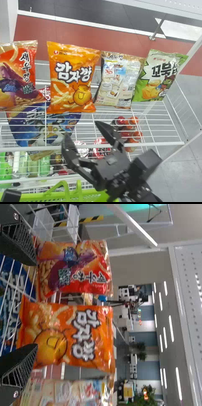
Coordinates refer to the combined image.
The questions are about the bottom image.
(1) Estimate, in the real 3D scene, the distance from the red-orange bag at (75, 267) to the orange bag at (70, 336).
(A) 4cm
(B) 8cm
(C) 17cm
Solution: (C) 17cm
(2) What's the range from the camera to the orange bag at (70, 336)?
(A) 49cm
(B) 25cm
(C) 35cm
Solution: (C) 35cm
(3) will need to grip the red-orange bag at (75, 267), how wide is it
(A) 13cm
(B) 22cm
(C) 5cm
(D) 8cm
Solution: (A) 13cm
